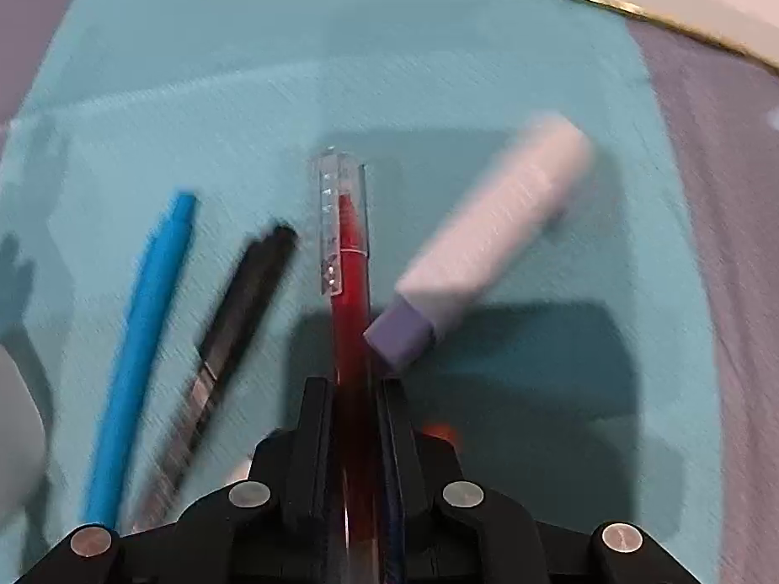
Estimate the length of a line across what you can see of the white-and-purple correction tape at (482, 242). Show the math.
Real span ≈ 1.8 cm
Edges: (449, 215), (505, 268)
Apparent span = √((505 − 449)² + (268 − 215)²) = 77 px
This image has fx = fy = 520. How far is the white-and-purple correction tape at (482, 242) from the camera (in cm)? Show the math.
Depth = focal length × real span ÷ apparent span = 520 × 1.8 ÷ 77 = 12.2 cm
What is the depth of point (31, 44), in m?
0.208
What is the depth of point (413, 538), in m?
0.071
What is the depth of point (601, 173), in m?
0.141
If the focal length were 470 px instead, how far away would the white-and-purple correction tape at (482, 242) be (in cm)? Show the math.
Depth = focal length × real span ÷ apparent span = 470 × 1.8 ÷ 77 = 11.0 cm
